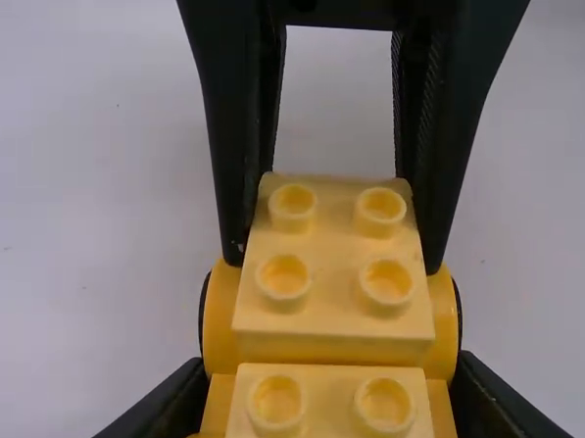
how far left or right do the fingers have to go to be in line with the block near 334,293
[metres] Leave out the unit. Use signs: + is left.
-0.002

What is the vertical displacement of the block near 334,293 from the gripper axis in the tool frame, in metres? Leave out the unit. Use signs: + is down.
-0.033

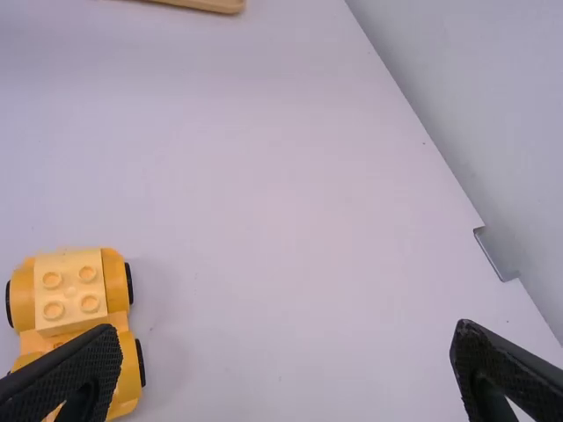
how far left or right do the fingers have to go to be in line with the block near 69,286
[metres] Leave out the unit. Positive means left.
+0.112

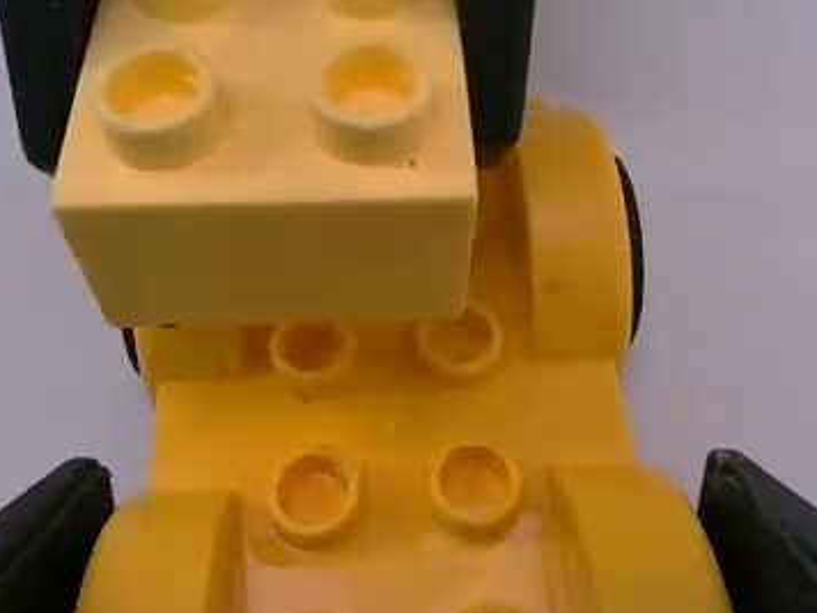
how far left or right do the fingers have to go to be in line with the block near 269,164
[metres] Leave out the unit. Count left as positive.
+0.011

